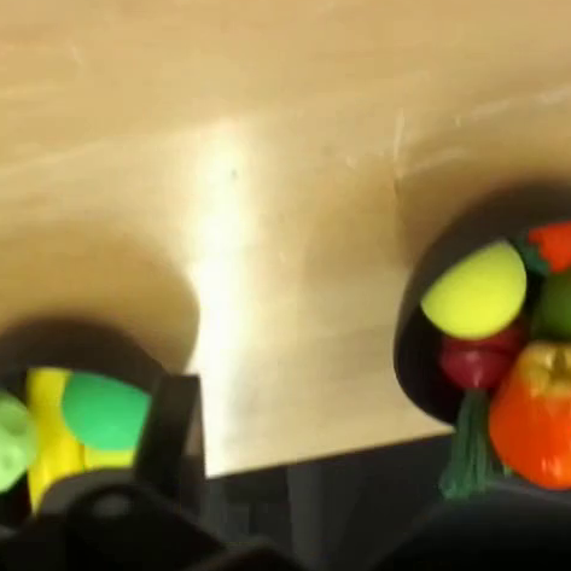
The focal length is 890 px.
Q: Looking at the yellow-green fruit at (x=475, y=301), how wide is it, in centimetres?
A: Approx. 5.8 centimetres.
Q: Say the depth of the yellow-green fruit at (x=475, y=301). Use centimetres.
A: Approx. 47.8 centimetres.
